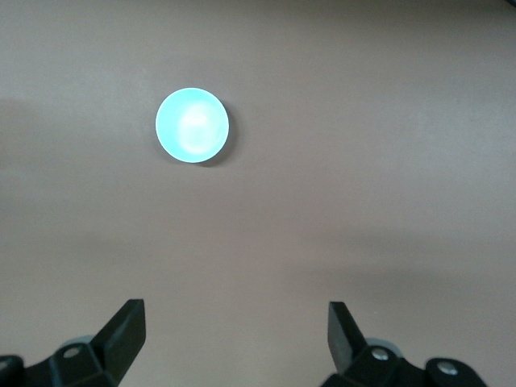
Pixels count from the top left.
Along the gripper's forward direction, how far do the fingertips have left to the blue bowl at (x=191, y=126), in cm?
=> Something like 39.9 cm.
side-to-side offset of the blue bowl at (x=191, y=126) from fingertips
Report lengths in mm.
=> Approximately 105 mm left.
